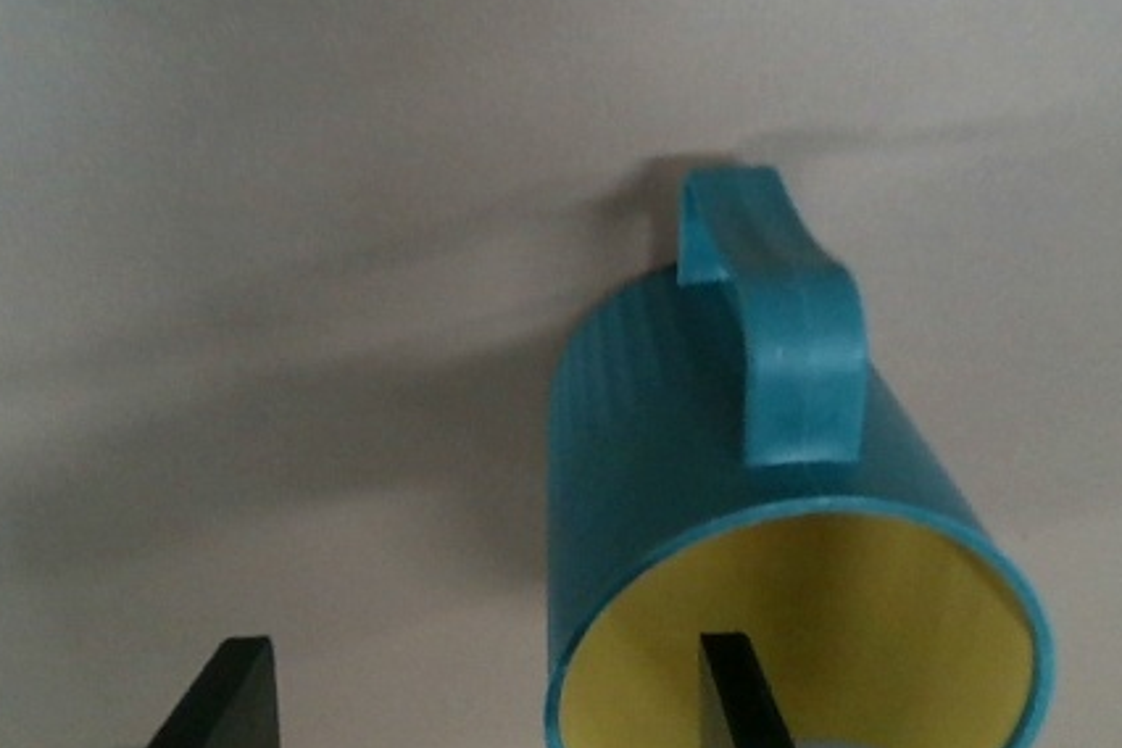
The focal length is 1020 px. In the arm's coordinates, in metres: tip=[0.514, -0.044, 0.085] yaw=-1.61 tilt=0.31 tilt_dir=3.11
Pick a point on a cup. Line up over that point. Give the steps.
Cup: at (762, 451)
Where the gripper would land: (506, 393)
Offset right in the picture ≈ 0.043 m
Offset up in the picture ≈ 0.037 m (as if seen from straight overhead; perspective puts the point's pixel below the landing spot)
Picture right, in the arm's axes = (cos(yaw), sin(yaw)) = (cos(-1.61), sin(-1.61)) = (-0.039, -0.999)
Picture up, in the arm's axes = (-sin(yaw), cos(yaw)) = (0.999, -0.039)
Move = offset right · picture right + offset up · picture up = 0.043 · (-0.039, -0.999) + 0.037 · (0.999, -0.039) = (0.035, -0.044) m
Target = tip + move = (0.514, -0.044) + (0.035, -0.044) = (0.549, -0.088) m
Length of the move = √(0.035² + (-0.044)²) = 0.056 m
Lined up before the move (within 0.02 m)? 0.056 ≥ 0.02, so no
